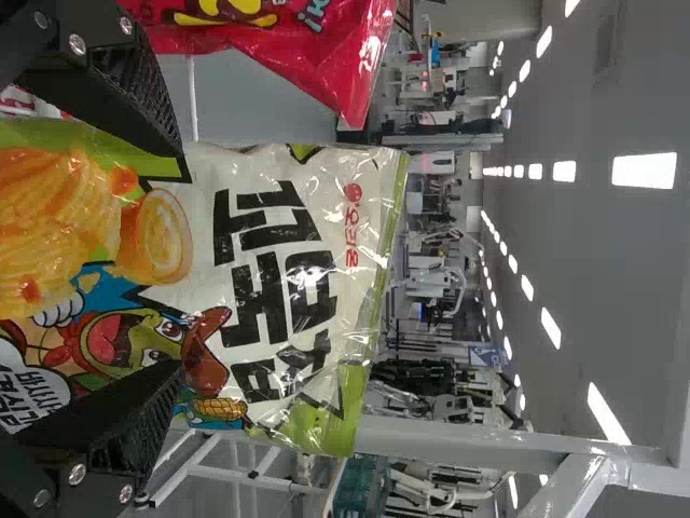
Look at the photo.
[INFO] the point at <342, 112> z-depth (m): 0.213
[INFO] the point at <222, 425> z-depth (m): 0.210
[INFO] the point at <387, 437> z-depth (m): 0.229
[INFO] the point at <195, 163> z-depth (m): 0.194
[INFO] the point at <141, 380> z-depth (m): 0.138
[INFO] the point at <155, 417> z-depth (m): 0.128
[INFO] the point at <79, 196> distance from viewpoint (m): 0.178
